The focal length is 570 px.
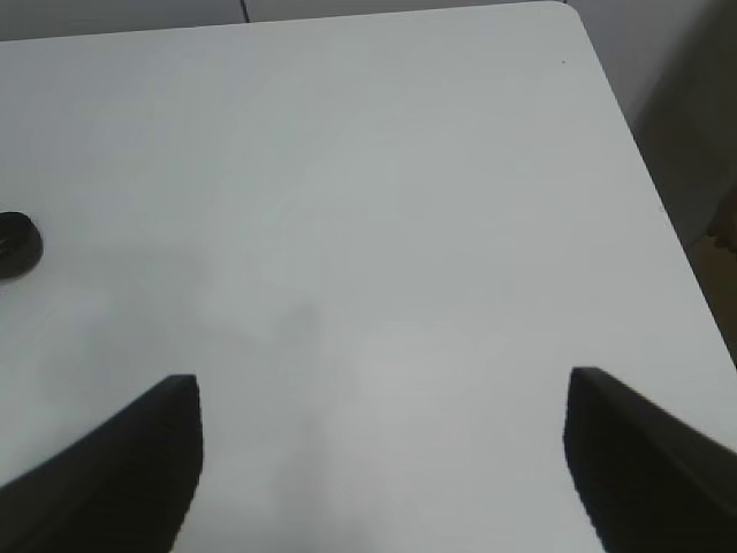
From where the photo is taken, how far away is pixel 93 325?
394 millimetres

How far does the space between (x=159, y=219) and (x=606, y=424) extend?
410mm

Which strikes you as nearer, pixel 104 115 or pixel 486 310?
pixel 486 310

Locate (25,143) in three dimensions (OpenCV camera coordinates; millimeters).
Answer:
(-295, -98, 501)

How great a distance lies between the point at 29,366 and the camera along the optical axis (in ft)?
1.232

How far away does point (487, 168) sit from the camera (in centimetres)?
49.1

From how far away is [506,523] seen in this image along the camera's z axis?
0.322 m

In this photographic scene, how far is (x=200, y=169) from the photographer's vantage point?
486 millimetres

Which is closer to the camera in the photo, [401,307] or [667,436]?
[667,436]

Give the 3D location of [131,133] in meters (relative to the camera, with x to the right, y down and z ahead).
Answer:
(-0.209, -0.109, 0.512)

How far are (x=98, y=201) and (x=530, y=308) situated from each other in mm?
343

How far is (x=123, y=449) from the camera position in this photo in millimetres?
88

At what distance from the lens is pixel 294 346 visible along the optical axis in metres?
0.387

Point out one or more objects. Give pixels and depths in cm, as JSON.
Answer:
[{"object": "teacup", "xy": [17, 244], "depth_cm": 41.0}]

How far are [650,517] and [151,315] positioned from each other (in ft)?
1.202

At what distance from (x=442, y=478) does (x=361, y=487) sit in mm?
48

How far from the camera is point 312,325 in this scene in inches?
15.63

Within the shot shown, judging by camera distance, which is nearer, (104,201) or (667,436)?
(667,436)
